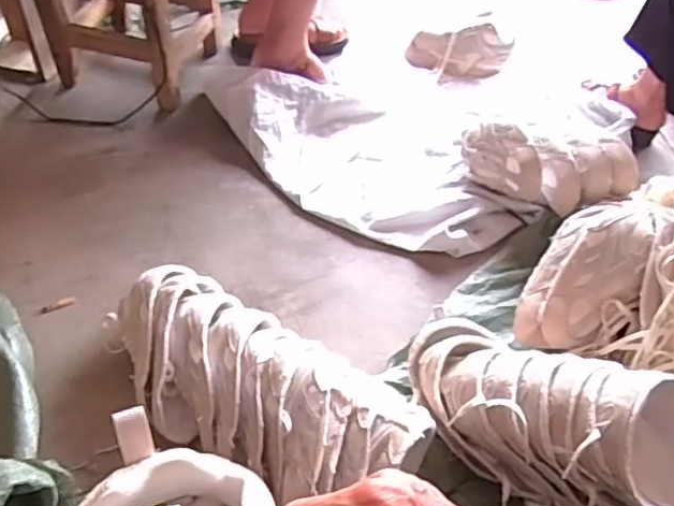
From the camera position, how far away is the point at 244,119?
4.385ft

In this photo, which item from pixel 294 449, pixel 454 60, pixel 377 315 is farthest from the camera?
pixel 454 60

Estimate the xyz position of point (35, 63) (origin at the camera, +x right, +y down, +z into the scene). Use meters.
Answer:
(-0.643, -0.401, 1.441)

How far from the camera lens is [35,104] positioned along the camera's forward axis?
4.558ft

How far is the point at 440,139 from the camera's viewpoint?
1.375 m

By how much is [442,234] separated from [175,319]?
19.62 inches

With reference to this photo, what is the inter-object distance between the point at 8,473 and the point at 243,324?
0.338 m

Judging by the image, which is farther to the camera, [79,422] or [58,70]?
[58,70]

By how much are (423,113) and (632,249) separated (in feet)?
2.110

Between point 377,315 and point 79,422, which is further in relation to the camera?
point 377,315

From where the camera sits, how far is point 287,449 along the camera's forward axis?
2.576ft

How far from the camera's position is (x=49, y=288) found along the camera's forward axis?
3.488 feet

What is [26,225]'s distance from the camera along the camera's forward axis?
114.5cm

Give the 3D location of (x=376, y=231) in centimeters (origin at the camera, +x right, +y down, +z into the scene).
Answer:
(7.2, -3.7, 120.1)

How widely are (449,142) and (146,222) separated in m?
0.626

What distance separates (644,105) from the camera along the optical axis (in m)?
1.412

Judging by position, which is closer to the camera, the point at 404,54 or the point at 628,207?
the point at 628,207

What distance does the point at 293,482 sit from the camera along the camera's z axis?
0.766 metres

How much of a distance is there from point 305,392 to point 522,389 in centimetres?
26.5

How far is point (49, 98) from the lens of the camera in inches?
55.05

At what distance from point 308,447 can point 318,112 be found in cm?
78.7

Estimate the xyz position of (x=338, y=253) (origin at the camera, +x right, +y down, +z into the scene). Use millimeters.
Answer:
(3, 2, 1166)

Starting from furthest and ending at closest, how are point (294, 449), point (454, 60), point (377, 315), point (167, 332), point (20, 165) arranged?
1. point (454, 60)
2. point (20, 165)
3. point (377, 315)
4. point (167, 332)
5. point (294, 449)
